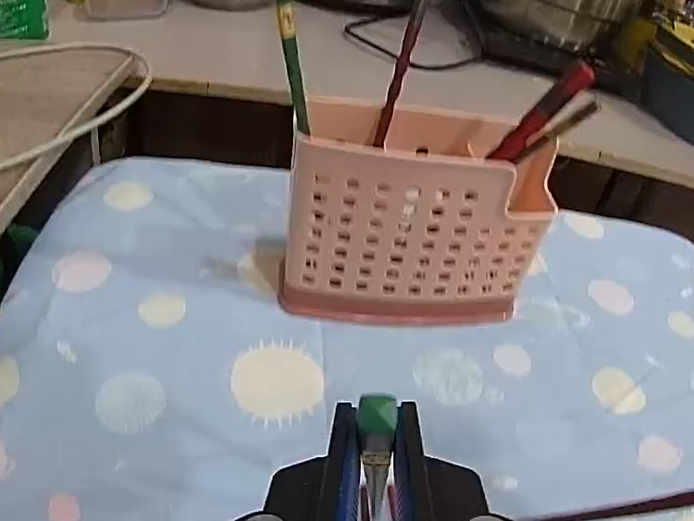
Operator: Give me the direct distance from the green chopstick at (283,18) to the pink perforated basket at (417,231). Measure in inches. Just the number.
Robot: 6.5
Operator: Does a 10 inches opening suffice to grasp the pink perforated basket at (417,231) across its width? Yes or no?
Robot: yes
Operator: Please tell me the depth of the green chopstick at (283,18) as seen from the camera. Measure in inches. Just the number.
Robot: 10.9
Operator: Guess how far the dark red chopstick at (576,80) is from the lens. Measure in inches. Just the number.
Robot: 12.0
Operator: What's the camera's distance to the pink perforated basket at (417,231) in inches? Just the number.
Robot: 14.7
